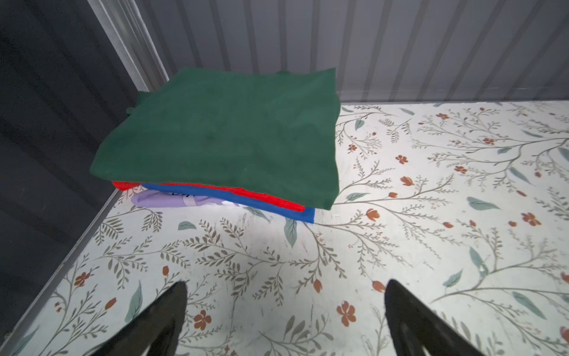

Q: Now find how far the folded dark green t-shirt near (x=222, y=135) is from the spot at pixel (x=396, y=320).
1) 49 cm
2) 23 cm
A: 2
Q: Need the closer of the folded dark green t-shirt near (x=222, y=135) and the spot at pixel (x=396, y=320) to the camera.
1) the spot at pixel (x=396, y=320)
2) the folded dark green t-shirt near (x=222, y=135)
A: 1
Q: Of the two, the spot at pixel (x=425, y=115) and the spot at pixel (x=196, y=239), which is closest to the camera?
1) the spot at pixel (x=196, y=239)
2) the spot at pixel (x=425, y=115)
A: 1
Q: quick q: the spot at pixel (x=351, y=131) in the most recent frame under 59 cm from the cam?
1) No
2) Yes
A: 2
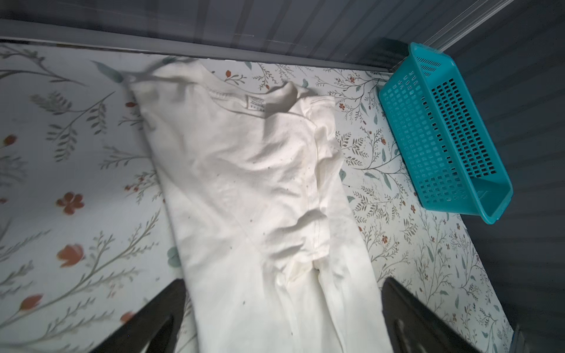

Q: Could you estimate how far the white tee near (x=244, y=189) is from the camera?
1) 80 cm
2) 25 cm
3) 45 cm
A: 2
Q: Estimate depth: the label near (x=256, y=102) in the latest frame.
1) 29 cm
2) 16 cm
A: 1
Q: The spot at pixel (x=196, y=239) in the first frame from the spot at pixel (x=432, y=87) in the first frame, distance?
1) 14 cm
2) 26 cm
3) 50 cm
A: 3
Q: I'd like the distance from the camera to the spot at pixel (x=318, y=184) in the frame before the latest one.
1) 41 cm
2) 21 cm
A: 2
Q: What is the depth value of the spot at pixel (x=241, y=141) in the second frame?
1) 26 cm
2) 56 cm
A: 1
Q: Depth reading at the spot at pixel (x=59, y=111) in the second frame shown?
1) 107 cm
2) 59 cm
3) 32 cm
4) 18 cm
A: 4
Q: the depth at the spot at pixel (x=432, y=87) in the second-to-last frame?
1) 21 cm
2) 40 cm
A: 2
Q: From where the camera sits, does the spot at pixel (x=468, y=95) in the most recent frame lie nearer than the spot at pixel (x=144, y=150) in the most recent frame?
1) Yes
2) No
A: 2
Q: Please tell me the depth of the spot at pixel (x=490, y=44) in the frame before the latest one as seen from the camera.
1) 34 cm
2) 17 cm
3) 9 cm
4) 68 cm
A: 1
